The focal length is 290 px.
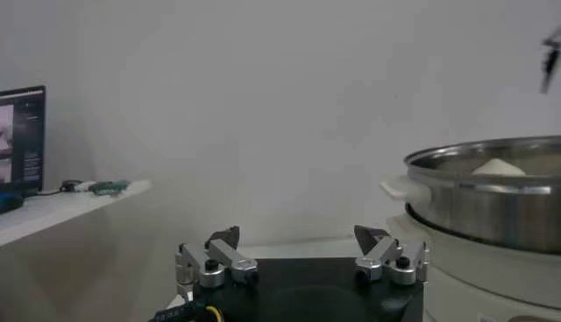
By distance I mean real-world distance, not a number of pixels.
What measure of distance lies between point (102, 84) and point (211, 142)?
322 millimetres

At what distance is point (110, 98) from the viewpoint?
0.734 metres

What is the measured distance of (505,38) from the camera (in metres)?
0.594

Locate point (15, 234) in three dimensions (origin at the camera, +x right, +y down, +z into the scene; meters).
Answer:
(-0.340, 0.089, 0.362)

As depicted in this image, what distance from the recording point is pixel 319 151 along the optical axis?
682mm

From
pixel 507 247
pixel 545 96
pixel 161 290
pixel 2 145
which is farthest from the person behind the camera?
pixel 161 290

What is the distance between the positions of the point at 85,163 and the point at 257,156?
18.72 inches

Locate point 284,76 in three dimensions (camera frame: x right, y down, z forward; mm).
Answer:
(3, -202, 666)

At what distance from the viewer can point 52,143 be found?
30.53 inches

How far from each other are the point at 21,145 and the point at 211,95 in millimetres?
449

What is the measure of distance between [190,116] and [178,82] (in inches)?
3.44

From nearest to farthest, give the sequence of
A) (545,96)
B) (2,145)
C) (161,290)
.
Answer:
1. (545,96)
2. (2,145)
3. (161,290)

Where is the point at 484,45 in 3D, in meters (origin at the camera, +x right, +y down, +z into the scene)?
(0.424, -0.250, 0.601)

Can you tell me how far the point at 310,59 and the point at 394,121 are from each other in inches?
9.31

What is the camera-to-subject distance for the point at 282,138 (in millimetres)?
689

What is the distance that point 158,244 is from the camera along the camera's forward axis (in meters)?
0.778

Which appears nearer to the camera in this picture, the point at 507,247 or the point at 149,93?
the point at 507,247

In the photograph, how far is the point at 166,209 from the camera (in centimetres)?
75.9

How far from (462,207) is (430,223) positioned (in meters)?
0.053

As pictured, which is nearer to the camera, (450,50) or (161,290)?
(450,50)

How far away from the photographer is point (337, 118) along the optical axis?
664 mm

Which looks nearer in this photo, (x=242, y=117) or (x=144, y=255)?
(x=242, y=117)

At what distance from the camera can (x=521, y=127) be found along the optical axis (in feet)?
2.010
